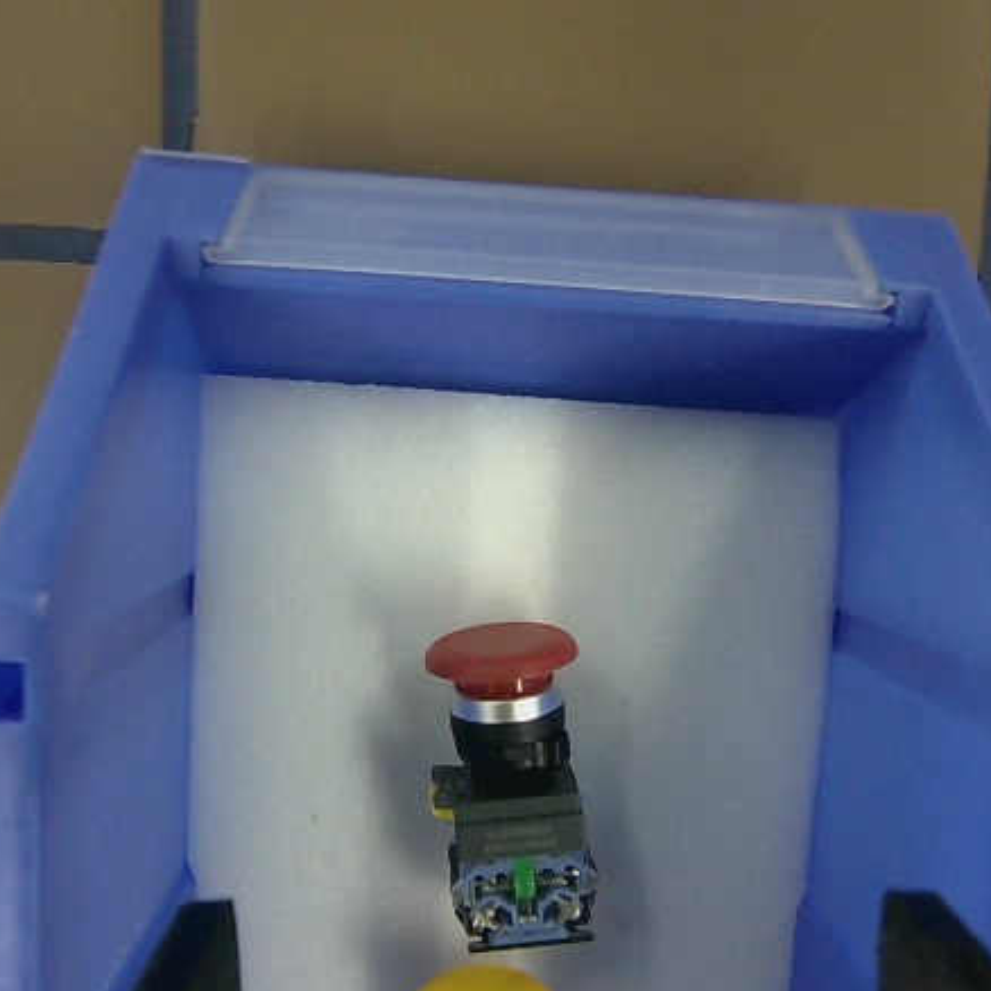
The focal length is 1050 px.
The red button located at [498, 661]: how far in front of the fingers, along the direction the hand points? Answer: about 0.099 meters
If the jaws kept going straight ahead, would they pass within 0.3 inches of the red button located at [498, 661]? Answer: no
